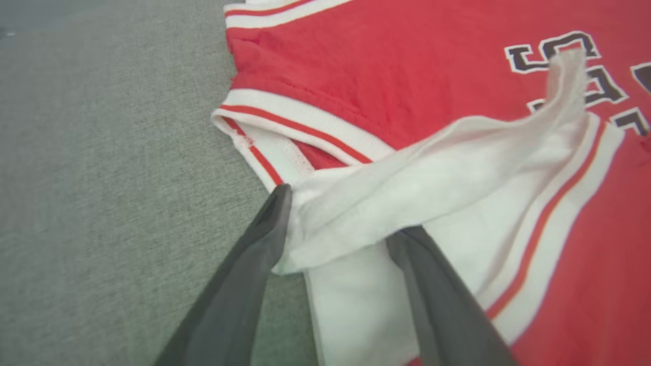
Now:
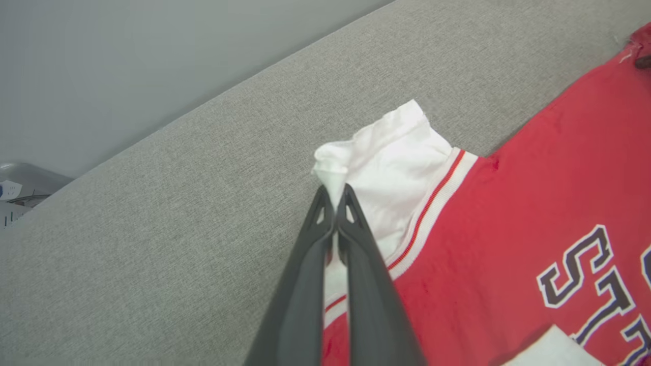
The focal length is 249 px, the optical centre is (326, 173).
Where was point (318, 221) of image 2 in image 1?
moved
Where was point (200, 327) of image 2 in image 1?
[137, 131]
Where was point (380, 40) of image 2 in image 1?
out of view
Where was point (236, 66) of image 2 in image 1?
out of view
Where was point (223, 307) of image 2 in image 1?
[173, 115]
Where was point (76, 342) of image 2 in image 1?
out of view
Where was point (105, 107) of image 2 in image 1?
out of view
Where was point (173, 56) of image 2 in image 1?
out of view
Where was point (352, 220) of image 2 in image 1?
moved
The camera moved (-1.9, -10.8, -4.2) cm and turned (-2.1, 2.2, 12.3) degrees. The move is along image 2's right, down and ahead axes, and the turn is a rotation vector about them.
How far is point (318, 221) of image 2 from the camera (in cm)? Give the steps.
Match in image 1: it moved, so can't triangulate
Depth ≈ 8.5 cm
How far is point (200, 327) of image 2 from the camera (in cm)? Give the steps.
Match in image 1: (137, 131)
Lens distortion: small
Corrected for the turn = (137, 131) rotated by (2.1, -2.2, -12.3) degrees = (115, 164)
Disparity in y = 164 - 327 = -163 px
Pixels from centre = 164 - 173 = -9 px
Depth = (focal length · move down - pixels from centre · move ahead) / disparity = (249 · (-10.8) - (-9) · (-4.2)) / (-163) = (-2689.2 - 37.8) / (-163) = -2727 / (-163) = 16.7 cm
